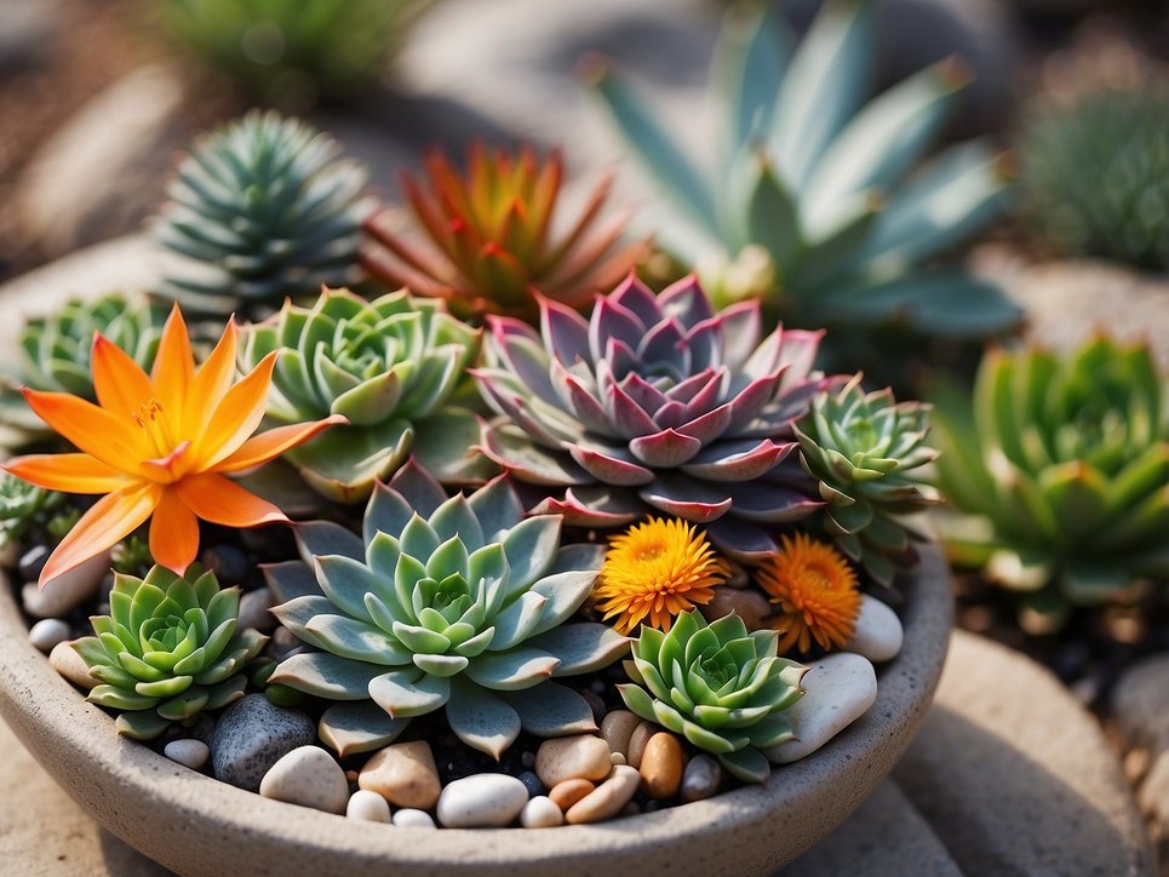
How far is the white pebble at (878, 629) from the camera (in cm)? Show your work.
Edge pixels: (885, 603), (869, 661)
Physical size ≈ 2.2 cm
Apparent size = √((885 - 869)² + (661 - 603)²) = 60 px
Focal length ≈ 2370 px
Distance = focal length × physical size / apparent size = 2370 × 2.2 / 60 = 86.9 cm
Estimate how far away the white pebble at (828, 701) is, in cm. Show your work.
Edge pixels: (764, 754), (873, 667)
Physical size ≈ 4.8 cm
Apparent size = √((873 - 764)² + (754 - 667)²) = 139 px
Distance = focal length × physical size / apparent size = 2370 × 4.8 / 139 = 81.8 cm
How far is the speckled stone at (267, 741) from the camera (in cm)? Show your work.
Edge pixels: (216, 778), (291, 709)
Physical size ≈ 3.6 cm
Apparent size = √((291 - 216)² + (778 - 709)²) = 102 px
Distance = focal length × physical size / apparent size = 2370 × 3.6 / 102 = 83.6 cm
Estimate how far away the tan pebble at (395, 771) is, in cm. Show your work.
Edge pixels: (357, 780), (440, 781)
Physical size ≈ 2.8 cm
Apparent size = √((440 - 357)² + (781 - 780)²) = 83 px
Distance = focal length × physical size / apparent size = 2370 × 2.8 / 83 = 80.0 cm
